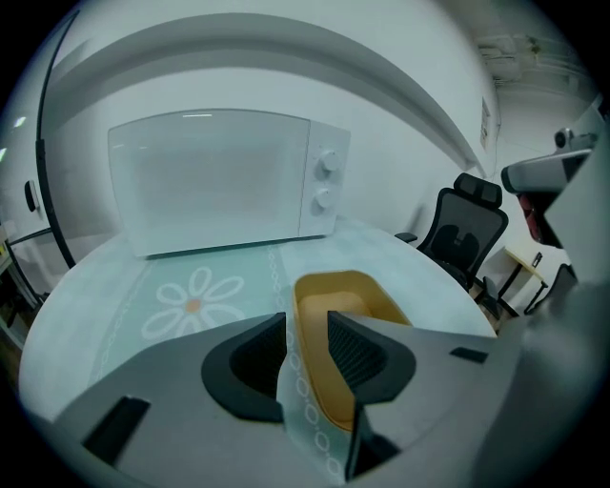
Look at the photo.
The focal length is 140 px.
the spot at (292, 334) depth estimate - 15.1cm.
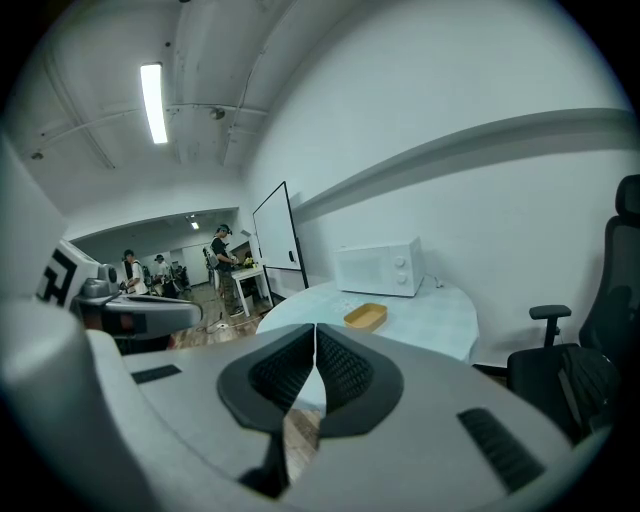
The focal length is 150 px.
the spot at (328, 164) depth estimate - 106.6cm.
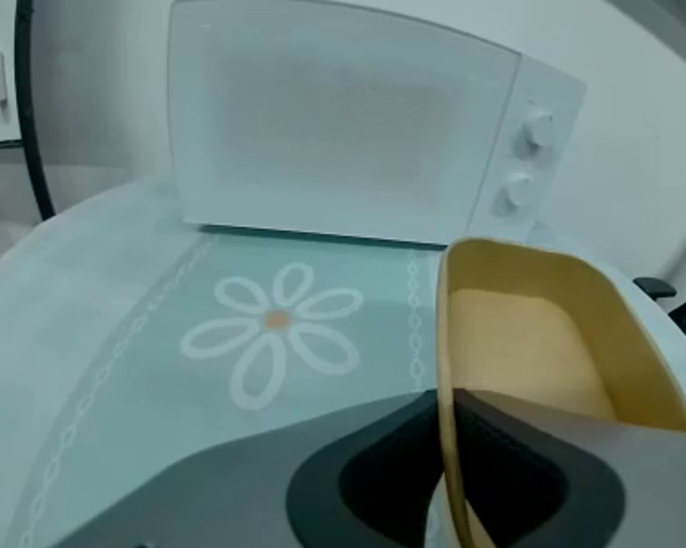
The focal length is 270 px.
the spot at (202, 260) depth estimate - 30.6cm.
